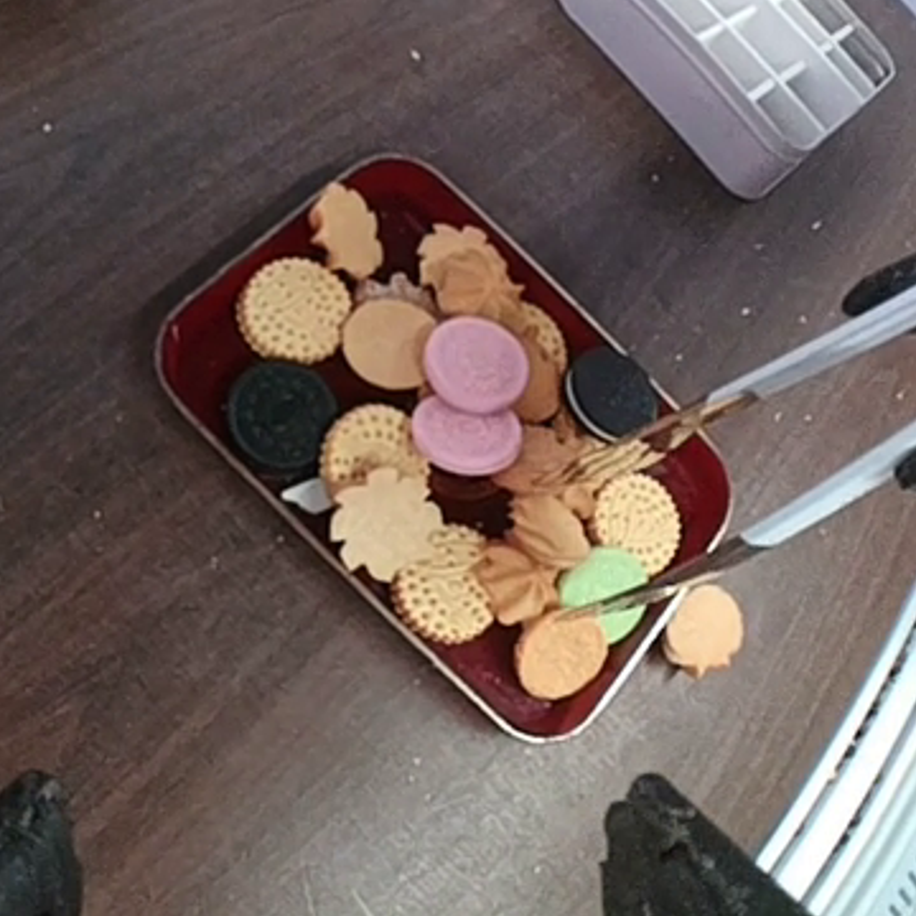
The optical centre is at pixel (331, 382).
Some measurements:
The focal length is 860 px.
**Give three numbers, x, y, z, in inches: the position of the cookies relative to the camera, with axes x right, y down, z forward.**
(2.1, 0.8, 13.2)

